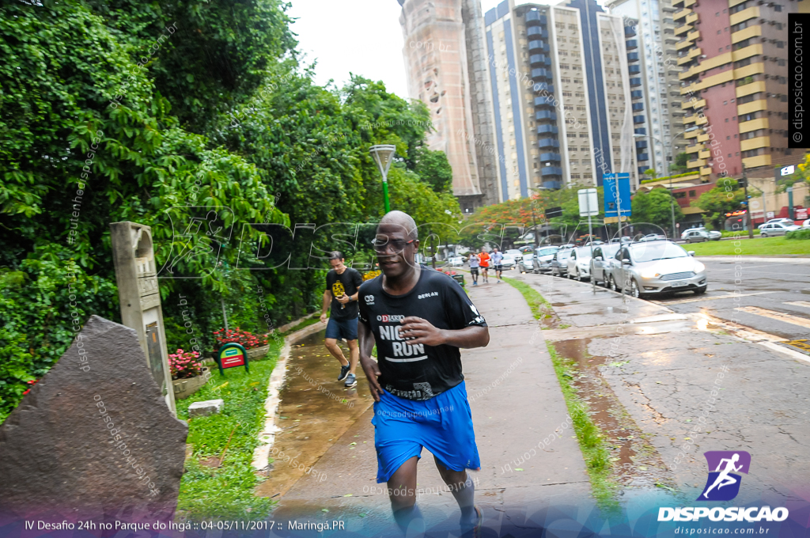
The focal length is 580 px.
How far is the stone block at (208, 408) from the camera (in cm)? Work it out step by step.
Edges: (188, 410), (224, 405)
True size ≈ 37.0 cm
Apparent size = √((224 − 188)² + (410 − 405)²) = 36 px
Depth = focal length × true size ÷ apparent size = 580 × 37.0 ÷ 36 = 596.1 cm
